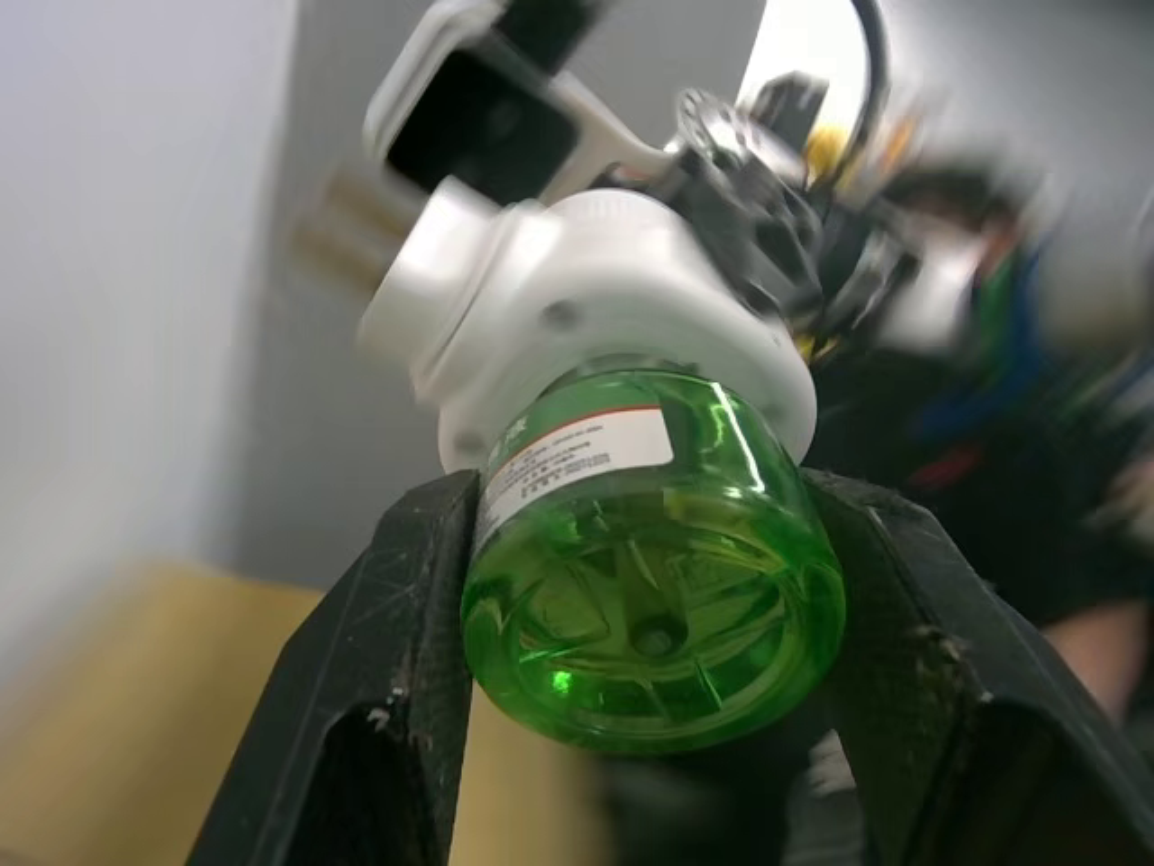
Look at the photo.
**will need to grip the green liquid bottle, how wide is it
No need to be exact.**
~4 centimeters

